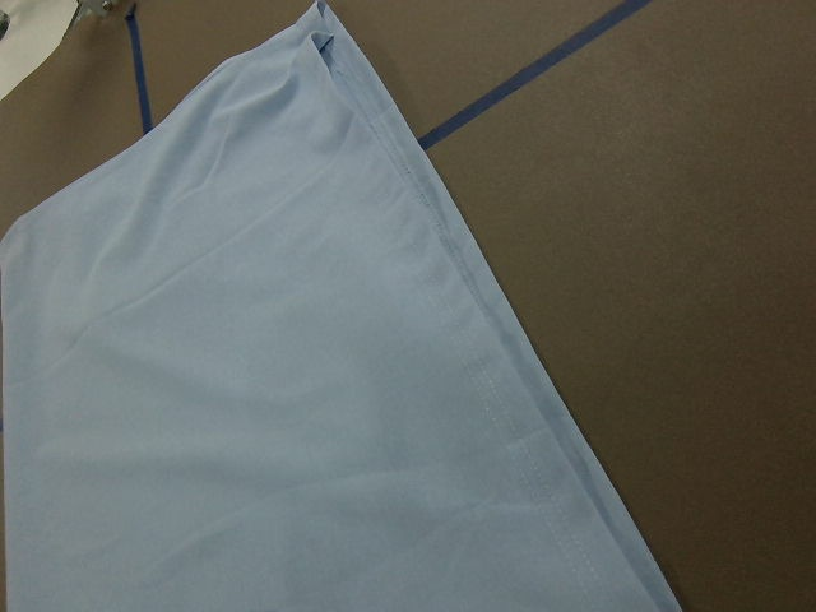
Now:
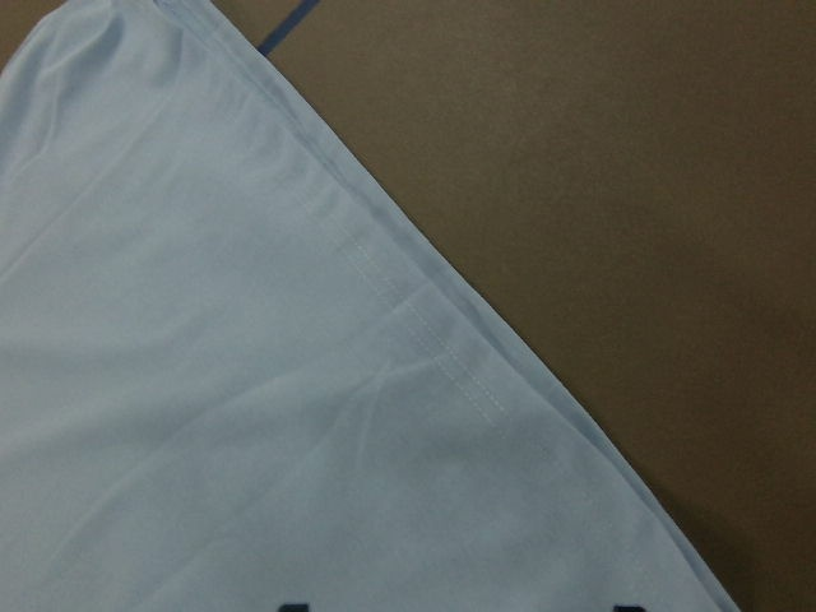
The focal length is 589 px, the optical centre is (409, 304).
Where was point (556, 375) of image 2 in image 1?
[656, 560]
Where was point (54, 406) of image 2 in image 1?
[177, 431]
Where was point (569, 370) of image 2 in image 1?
[669, 559]
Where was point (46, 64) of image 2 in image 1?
[220, 101]
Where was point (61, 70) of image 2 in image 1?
[233, 111]
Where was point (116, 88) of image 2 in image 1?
[281, 144]
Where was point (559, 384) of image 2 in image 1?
[656, 569]
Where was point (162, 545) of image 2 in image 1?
[253, 594]
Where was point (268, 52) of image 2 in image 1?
[428, 147]
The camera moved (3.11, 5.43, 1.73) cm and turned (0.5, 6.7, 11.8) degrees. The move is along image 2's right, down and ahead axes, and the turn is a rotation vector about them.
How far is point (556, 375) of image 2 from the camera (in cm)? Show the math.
Match in image 1: (656, 560)
Lens distortion: small
Without the rotation = (656, 560) rotated by (-0.5, -6.7, -11.8) degrees = (624, 508)
Disparity in y = 508 - 375 = 133 px
Pixels from centre = 508 - 304 = 204 px
Depth = (focal length * move down - pixels from centre * move ahead) / disparity = (589 * 5.43 - 204 * 1.73) / 133 = (3198.27 - 352.92) / 133 = 2845.35 / 133 = 21.4 cm
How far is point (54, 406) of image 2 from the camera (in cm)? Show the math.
Match in image 1: (177, 431)
Lens distortion: small
Without the rotation = (177, 431) rotated by (-0.5, -6.7, -11.8) degrees = (127, 498)
Disparity in y = 498 - 406 = 92 px
Pixels from centre = 498 - 304 = 194 px
Depth = (focal length * move down - pixels from centre * move ahead) / disparity = (589 * 5.43 - 194 * 1.73) / 92 = (3198.27 - 335.62) / 92 = 2862.65 / 92 = 31.1 cm
